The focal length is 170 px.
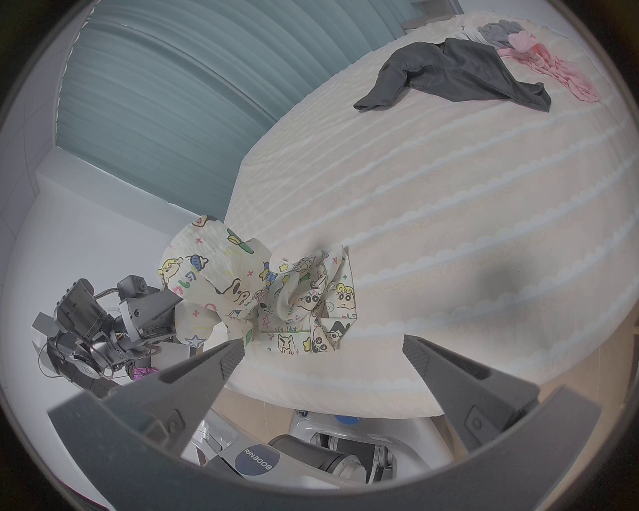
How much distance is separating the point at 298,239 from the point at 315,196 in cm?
11.6

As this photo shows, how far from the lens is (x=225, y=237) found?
0.610ft

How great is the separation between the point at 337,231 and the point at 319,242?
0.05m

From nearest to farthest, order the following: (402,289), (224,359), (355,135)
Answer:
1. (224,359)
2. (402,289)
3. (355,135)

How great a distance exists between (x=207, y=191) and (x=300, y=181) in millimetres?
1994

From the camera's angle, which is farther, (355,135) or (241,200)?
(241,200)

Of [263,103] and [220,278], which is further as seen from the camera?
[263,103]

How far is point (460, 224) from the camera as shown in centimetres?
19.4

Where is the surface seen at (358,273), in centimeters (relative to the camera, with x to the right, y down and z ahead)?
(6.4, 2.9, 27.6)

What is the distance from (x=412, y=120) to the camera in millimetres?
295

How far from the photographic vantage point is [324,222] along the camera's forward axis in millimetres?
366

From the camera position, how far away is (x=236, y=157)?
153.5 cm

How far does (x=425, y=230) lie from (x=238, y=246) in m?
0.25

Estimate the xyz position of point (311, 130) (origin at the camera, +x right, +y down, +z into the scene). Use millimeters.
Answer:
(-32, -491, 589)

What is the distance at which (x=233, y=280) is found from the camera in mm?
174

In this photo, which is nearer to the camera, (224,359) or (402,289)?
(224,359)

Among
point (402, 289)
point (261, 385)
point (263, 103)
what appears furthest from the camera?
point (263, 103)

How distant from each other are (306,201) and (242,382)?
0.51m

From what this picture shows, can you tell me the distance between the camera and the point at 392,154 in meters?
0.30

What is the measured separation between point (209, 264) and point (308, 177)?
1.303 ft

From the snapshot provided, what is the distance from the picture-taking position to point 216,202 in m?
2.04

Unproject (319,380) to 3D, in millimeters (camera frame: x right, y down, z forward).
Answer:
(0, 210, 250)

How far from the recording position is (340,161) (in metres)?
0.40
